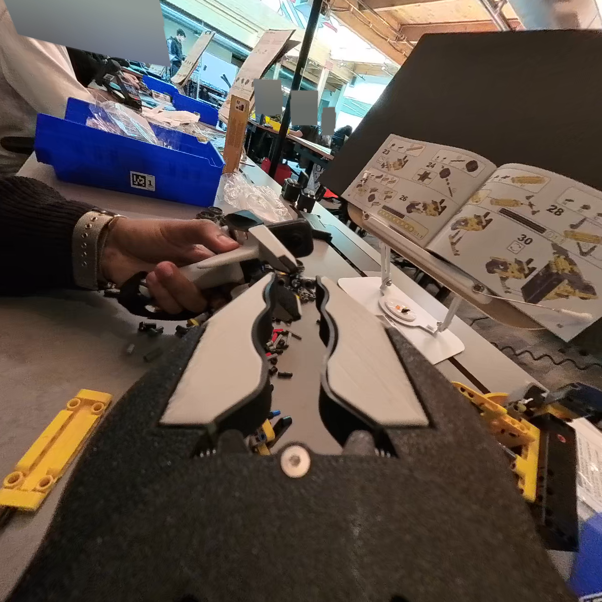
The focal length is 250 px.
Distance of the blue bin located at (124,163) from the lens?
457 millimetres
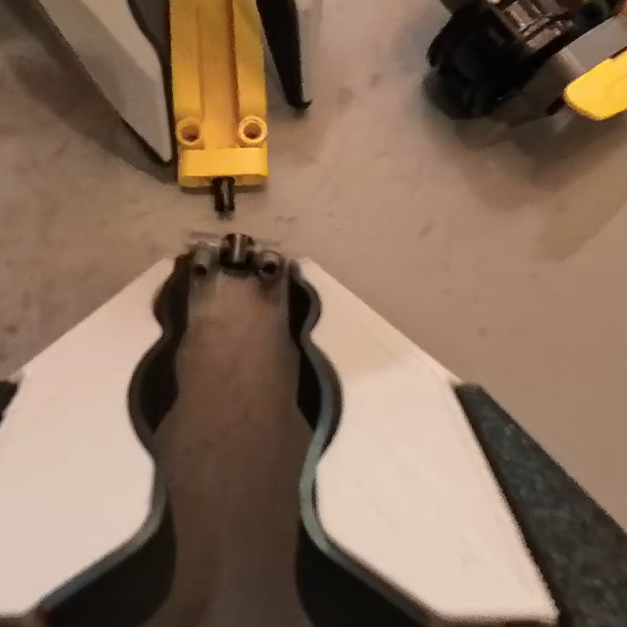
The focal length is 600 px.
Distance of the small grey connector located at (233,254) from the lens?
150 millimetres
